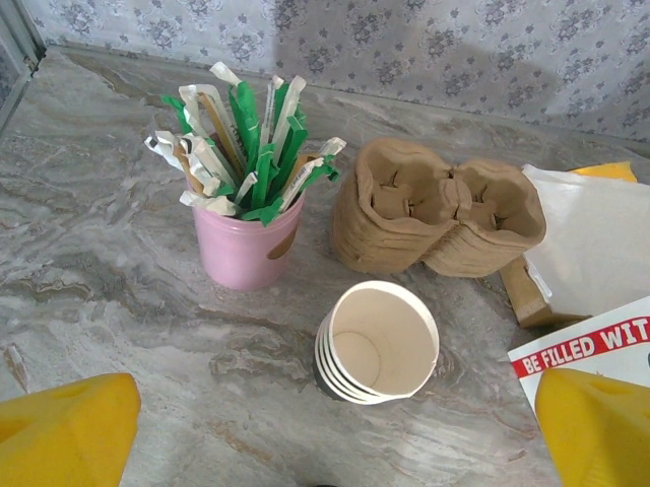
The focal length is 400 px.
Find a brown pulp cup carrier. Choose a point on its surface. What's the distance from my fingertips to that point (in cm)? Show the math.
Where the fingertips would meet: pixel (335, 393), depth ≈ 9.3 cm
Brown pulp cup carrier: pixel (437, 218), depth ≈ 40.3 cm
Ahead = object depth − fingertip depth = 40.3 − 9.3 = 31.0 cm
Right of the fingertips ≈ 10.7 cm
Down from the fingertips ≈ -6.1 cm
Straight-line distance = √(ahead² + right² + down²) = √(31.0² + 10.7² + (-6.1)²) = 33.4 cm
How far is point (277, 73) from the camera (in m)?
0.64
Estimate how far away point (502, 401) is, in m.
0.46
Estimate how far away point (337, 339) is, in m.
0.40
